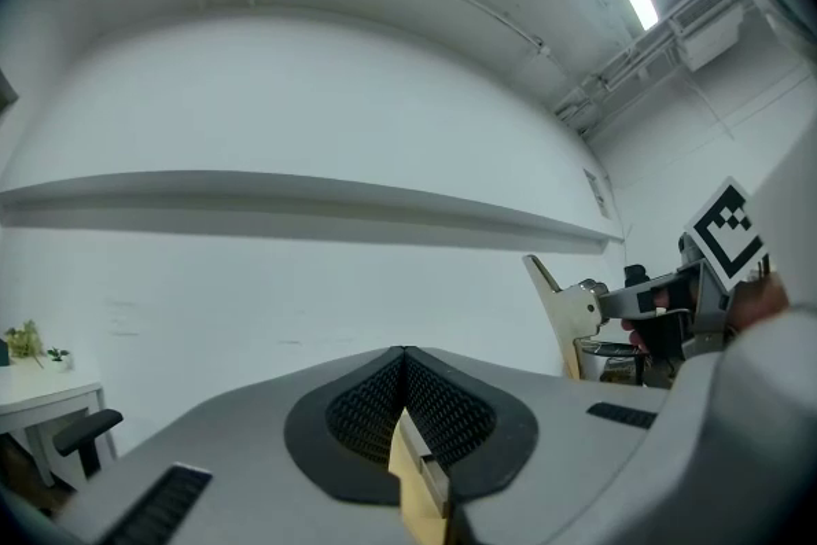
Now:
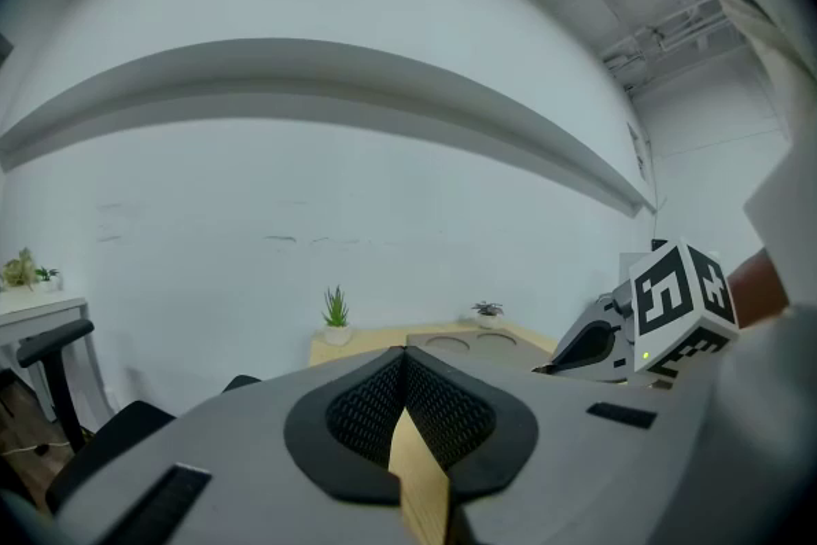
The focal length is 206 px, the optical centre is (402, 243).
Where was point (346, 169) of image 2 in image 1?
[339, 279]
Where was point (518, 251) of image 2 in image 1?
[489, 322]
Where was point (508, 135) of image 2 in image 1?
[472, 221]
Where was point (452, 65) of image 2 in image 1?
[418, 182]
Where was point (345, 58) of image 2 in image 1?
[330, 186]
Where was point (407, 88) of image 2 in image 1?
[383, 202]
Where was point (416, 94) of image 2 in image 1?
[391, 205]
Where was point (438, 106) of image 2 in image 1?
[410, 210]
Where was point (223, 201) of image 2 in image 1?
[237, 311]
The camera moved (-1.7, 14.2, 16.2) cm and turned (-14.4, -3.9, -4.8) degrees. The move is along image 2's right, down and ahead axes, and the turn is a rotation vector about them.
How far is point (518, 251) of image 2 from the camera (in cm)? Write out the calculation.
Same point in image 1: (489, 322)
Lens distortion: too large to triangulate
Estimated depth: about 75.7 cm
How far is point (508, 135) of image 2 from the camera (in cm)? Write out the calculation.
Same point in image 1: (472, 221)
Lens distortion: too large to triangulate
Estimated depth: about 77.2 cm
